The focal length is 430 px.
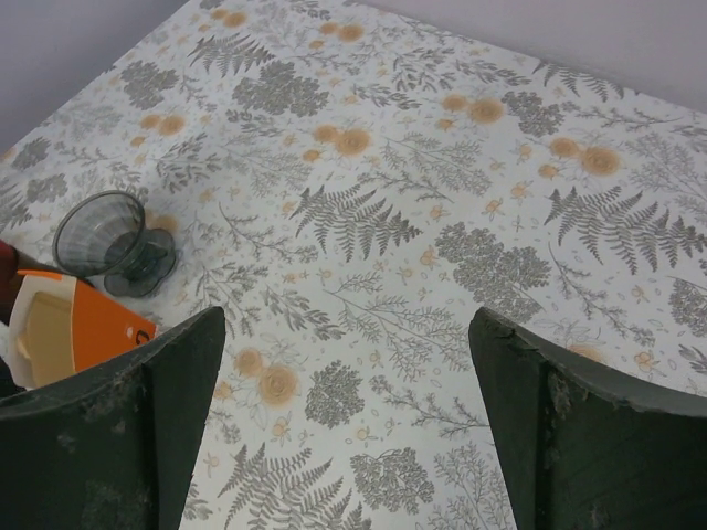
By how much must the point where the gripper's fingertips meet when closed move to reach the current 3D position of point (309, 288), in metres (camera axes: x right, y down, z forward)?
(-0.043, 0.007, 0.324)

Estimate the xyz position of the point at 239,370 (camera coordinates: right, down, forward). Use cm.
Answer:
(-11.6, 10.7, 44.5)

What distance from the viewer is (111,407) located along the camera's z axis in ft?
0.260

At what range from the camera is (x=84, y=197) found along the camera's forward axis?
597 mm

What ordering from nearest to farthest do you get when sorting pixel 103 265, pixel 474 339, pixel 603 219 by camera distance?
pixel 474 339
pixel 603 219
pixel 103 265

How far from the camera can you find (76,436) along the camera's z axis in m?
0.069

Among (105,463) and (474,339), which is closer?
(105,463)

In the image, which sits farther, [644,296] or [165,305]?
[165,305]

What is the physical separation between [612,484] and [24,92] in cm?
92.0

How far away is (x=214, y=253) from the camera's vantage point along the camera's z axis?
1.695ft

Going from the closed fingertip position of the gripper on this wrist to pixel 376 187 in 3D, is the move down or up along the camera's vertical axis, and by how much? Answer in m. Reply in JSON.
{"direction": "up", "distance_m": 0.113}

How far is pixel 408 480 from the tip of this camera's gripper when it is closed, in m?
0.285

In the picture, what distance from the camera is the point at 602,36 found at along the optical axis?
0.507m

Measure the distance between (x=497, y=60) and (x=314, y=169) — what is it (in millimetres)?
291

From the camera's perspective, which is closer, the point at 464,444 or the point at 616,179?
the point at 464,444

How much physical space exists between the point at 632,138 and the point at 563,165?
85mm

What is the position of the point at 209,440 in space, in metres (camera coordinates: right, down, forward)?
(-0.138, 0.169, 0.418)

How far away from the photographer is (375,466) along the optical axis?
383 millimetres

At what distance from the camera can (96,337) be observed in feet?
1.270

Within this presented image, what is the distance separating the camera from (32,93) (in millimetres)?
715

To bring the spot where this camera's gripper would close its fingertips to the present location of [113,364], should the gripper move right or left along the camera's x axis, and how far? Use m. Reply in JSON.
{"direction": "left", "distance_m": 0.051}

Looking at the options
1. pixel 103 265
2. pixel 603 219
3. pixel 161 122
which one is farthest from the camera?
pixel 161 122

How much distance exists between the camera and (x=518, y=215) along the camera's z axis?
470 mm

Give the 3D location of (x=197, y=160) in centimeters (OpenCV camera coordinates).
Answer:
(-21.2, -14.5, 59.2)

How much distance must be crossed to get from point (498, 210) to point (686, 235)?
182 millimetres

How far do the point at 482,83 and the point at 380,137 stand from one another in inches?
6.09

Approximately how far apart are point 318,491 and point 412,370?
137 mm
